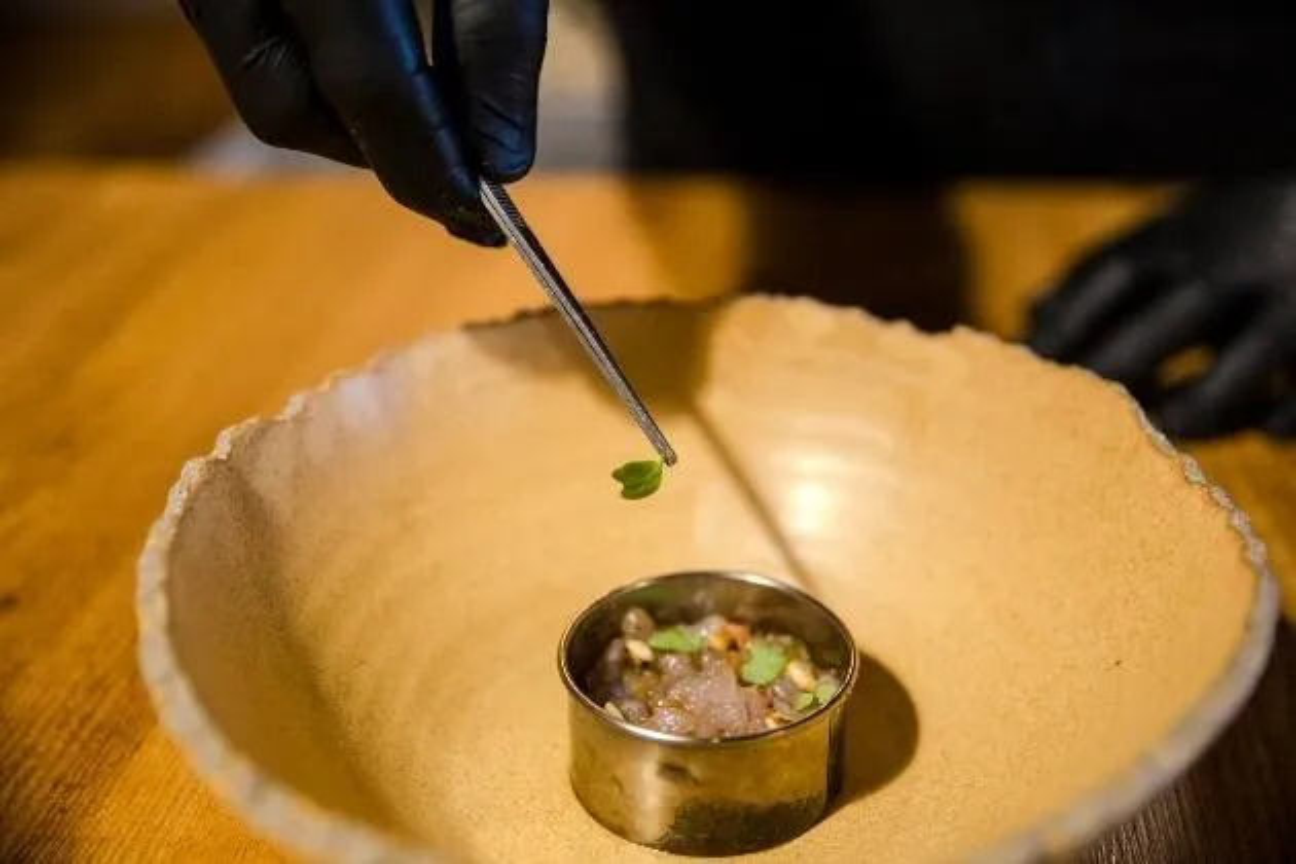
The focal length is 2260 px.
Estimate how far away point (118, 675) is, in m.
0.677
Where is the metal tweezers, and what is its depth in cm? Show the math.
Location: (570, 311)
Edge pixels: (482, 180), (673, 463)
Apparent span = √((673 - 482)² + (463 - 180)²) = 341 px
Real span ≈ 9.5 cm
Depth = focal length · real span / apparent span = 2260 · 9.5 / 341 = 63.0 cm
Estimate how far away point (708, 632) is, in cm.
64.4
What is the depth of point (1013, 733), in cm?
60.4
